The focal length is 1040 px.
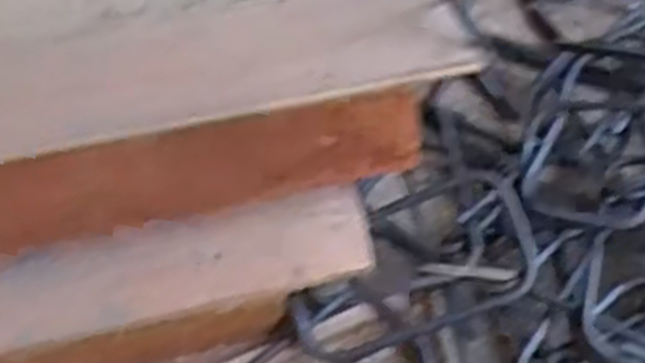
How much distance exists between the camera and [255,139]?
56.9 centimetres

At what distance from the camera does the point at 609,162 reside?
64.6 centimetres

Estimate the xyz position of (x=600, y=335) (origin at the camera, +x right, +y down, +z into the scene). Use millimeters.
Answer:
(156, 87, 577)

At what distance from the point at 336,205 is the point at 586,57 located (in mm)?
200

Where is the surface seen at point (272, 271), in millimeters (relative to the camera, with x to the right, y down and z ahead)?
(-28, 50, 596)

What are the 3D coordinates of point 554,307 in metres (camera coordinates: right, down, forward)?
(0.138, 0.075, 0.612)

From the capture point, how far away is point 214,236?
60.1 centimetres

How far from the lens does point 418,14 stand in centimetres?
61.5

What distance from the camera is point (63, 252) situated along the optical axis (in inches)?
23.40

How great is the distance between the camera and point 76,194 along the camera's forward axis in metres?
0.58

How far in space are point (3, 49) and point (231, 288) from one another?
0.29m

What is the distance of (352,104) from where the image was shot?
56.9cm

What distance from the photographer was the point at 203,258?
0.59 metres

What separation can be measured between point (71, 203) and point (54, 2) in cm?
26.8

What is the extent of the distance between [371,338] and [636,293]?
165 mm

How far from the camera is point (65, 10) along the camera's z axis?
790mm

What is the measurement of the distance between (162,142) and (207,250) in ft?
0.23
